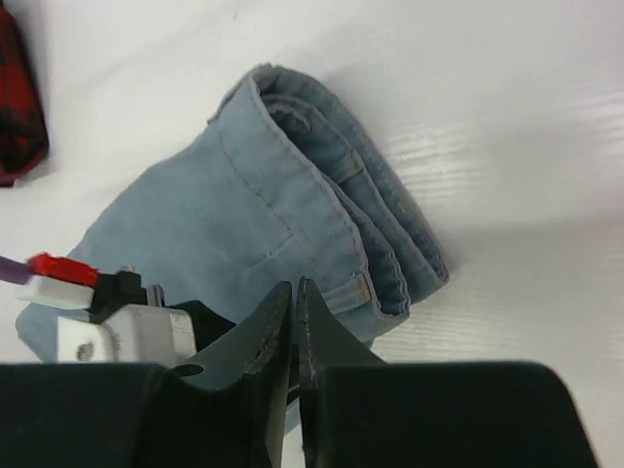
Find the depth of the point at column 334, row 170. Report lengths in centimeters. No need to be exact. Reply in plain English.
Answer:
It's 26 centimetres away.
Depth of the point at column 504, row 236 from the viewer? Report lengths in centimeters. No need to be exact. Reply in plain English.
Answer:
The camera is 23 centimetres from the point at column 504, row 236.
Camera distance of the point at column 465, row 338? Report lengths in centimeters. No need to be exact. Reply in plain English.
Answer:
Close to 24 centimetres.
